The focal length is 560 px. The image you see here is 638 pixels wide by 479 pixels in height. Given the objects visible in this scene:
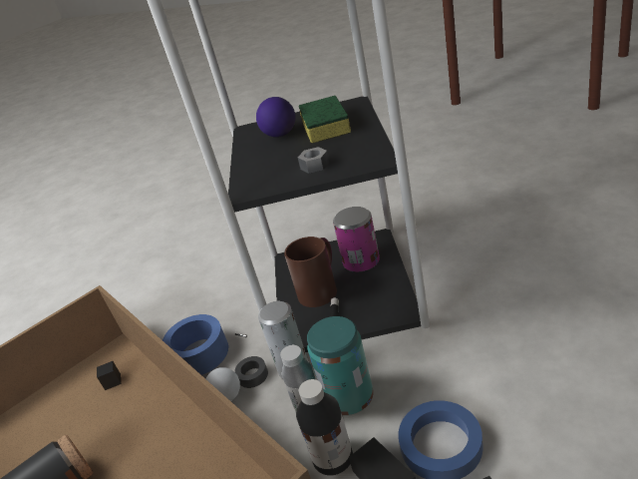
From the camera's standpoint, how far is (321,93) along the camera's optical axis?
2008mm

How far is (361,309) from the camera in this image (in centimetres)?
100.8

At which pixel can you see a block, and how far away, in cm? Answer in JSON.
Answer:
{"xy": [109, 375], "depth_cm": 97.8}

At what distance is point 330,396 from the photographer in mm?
733

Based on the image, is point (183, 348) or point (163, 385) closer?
point (163, 385)

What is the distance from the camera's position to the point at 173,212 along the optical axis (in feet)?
4.919

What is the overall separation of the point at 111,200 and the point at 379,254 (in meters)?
0.903

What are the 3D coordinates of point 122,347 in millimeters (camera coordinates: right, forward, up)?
(-376, 1078, -207)

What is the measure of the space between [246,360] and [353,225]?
308 mm

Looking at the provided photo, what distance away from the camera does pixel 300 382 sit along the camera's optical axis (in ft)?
2.637

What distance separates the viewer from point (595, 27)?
1.355 m

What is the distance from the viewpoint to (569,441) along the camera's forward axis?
73.3 centimetres

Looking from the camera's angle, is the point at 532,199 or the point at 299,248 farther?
the point at 532,199

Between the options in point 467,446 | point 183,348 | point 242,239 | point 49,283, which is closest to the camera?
point 467,446

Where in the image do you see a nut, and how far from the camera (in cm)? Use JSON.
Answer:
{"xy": [313, 160], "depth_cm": 81.8}

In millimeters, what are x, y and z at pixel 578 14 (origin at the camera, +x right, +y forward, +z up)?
(975, 2117, 844)

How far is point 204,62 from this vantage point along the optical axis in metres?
2.707

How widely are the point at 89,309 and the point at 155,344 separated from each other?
21.6 cm

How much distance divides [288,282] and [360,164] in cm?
37.7
